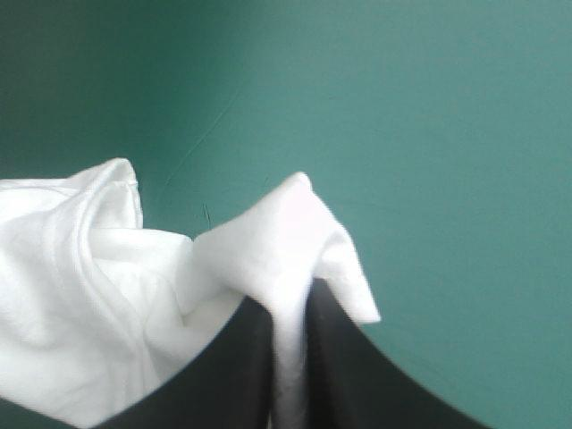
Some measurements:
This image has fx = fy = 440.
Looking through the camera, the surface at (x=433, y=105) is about 250 millimetres away.
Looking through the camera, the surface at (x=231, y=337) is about 87 millimetres away.
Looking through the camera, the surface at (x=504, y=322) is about 216 millimetres away.
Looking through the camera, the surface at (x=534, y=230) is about 230 millimetres away.
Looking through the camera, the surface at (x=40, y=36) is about 253 millimetres away.
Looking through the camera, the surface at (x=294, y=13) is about 265 millimetres away.
